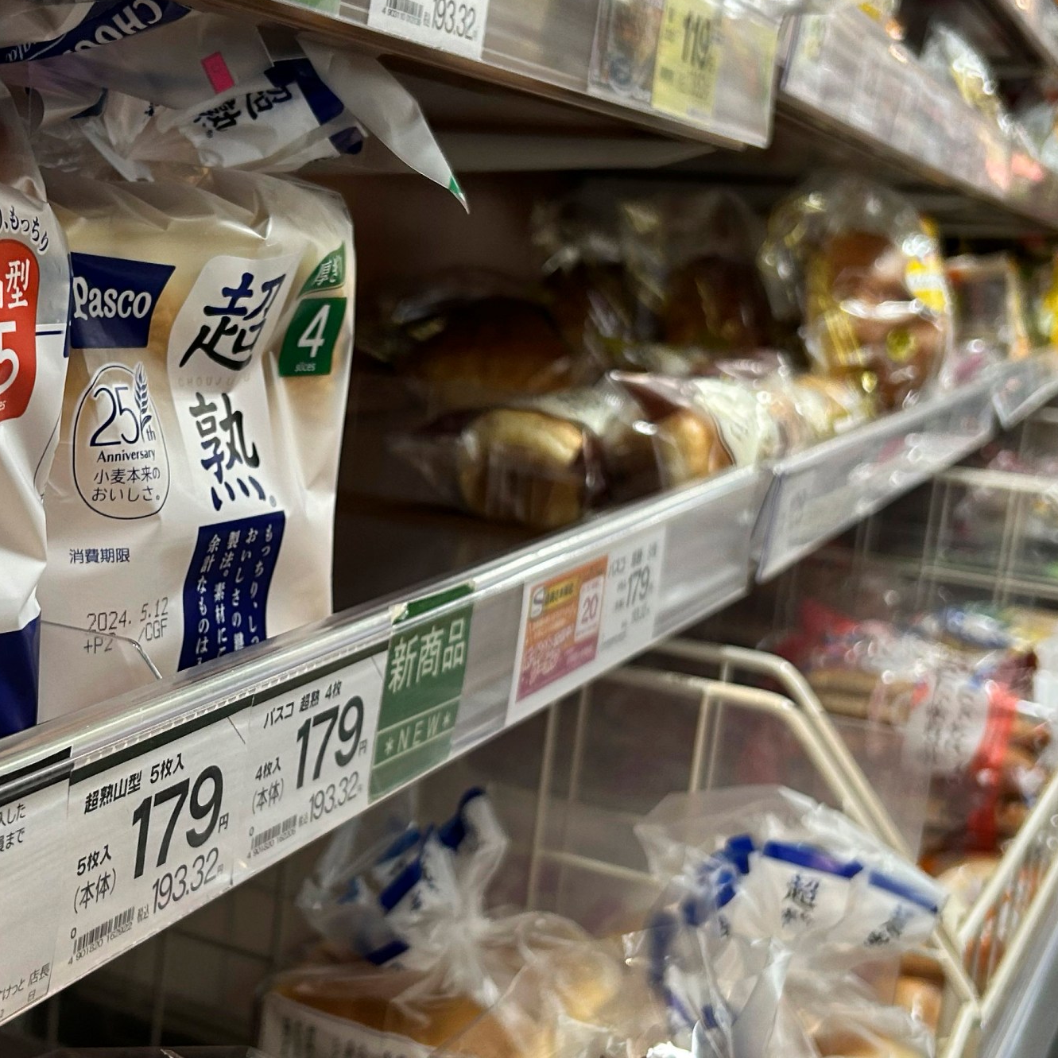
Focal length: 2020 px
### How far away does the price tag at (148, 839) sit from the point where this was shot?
The camera is 42.8 cm from the price tag at (148, 839).

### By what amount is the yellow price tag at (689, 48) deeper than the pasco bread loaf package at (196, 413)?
Something like 14.6 cm.

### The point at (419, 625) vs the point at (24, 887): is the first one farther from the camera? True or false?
true

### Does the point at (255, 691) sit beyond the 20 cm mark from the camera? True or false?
true

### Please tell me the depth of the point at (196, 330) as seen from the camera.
I'd say 49.6 cm.

